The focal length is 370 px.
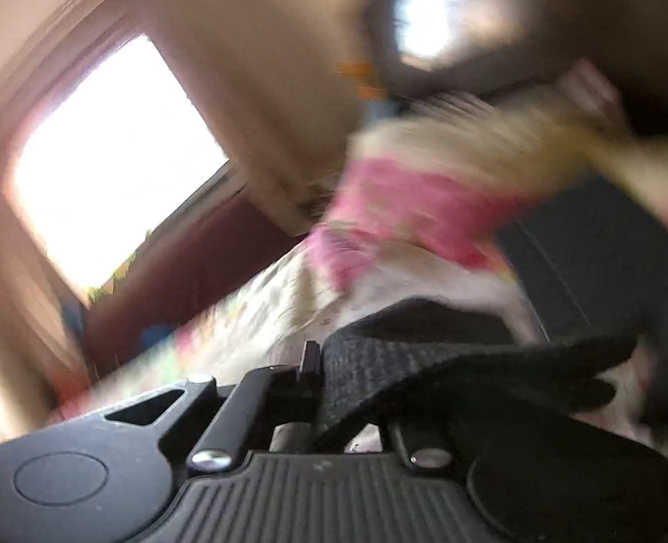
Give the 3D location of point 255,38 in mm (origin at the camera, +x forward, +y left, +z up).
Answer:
(1942, 474, 1431)

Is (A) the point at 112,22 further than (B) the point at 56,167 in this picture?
No

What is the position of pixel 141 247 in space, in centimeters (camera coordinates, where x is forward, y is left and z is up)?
(219.9, 124.5, 15.3)

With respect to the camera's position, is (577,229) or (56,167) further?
(56,167)

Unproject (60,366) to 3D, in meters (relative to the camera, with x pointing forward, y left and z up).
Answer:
(1.957, 1.823, -0.656)

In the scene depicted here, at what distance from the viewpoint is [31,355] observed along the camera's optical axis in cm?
192.1

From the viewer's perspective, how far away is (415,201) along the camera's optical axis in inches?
22.62

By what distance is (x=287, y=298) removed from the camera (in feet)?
2.55

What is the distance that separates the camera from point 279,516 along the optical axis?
46 millimetres

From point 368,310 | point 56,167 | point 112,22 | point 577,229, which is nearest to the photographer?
point 577,229

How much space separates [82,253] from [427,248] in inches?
102.83

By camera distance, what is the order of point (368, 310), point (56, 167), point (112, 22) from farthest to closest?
point (56, 167), point (112, 22), point (368, 310)

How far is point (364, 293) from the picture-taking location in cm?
57.9

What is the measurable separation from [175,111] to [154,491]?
2.54m

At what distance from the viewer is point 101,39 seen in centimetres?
179.7

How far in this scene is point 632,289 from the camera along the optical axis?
0.23 metres

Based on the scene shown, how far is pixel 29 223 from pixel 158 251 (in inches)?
42.68

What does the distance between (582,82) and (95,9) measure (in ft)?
9.24

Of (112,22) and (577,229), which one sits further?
(112,22)

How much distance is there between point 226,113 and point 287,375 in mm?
2198

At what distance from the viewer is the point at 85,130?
2058 millimetres

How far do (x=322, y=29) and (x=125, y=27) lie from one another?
1358 millimetres

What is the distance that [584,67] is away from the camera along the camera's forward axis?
0.48 meters
